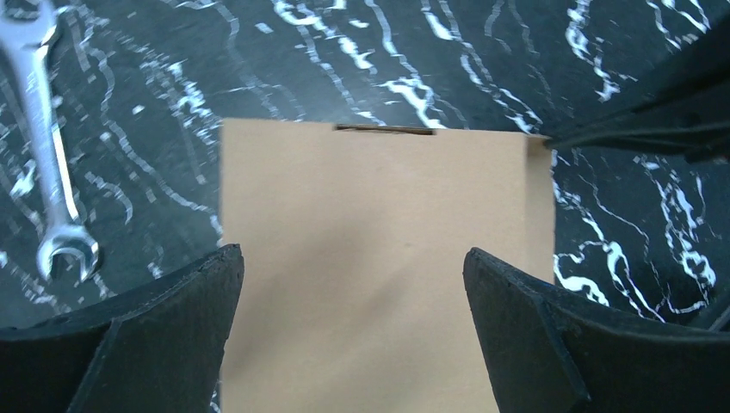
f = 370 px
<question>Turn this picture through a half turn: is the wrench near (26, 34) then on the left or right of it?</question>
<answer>right</answer>
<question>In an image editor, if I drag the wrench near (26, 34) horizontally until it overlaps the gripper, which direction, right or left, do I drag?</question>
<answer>right</answer>
